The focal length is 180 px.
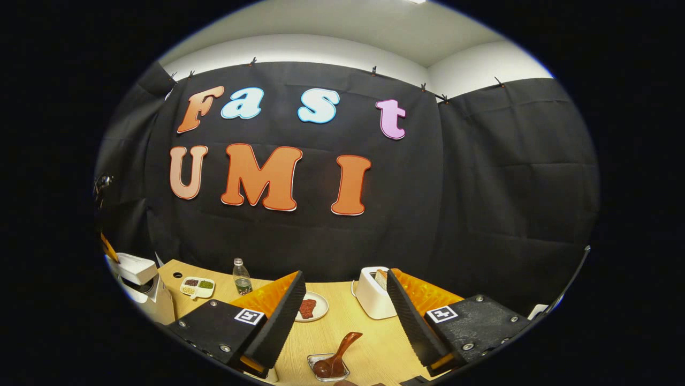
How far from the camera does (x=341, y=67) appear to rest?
29.60 inches

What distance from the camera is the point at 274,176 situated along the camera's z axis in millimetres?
711

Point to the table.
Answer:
(369,342)

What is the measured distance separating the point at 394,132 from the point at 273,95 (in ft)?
2.209

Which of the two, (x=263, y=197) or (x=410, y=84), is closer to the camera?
(x=263, y=197)

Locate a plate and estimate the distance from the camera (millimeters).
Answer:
[322, 306], 510 millimeters

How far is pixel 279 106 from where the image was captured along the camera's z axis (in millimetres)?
691

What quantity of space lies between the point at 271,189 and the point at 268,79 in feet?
2.277

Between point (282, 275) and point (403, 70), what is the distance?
7.111ft

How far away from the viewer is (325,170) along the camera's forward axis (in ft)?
2.508

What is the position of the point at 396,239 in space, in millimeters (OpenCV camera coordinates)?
(283, 260, 871)

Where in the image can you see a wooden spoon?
[328, 370]

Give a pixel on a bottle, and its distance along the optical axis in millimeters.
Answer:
[241,277], 443 millimeters

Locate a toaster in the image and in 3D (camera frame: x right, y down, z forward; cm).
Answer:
(372, 300), at (9.5, 38.9, 47.0)

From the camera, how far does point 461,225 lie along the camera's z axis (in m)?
0.768

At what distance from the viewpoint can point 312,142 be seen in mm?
743

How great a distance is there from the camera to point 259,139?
68.3 cm

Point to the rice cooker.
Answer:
(141, 279)

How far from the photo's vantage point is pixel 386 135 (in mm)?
829

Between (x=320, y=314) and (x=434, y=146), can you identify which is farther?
(x=434, y=146)

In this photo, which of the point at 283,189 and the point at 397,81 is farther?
the point at 397,81

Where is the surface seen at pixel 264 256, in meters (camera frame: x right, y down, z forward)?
(-0.378, 0.324, 0.717)

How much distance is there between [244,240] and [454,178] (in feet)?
3.888
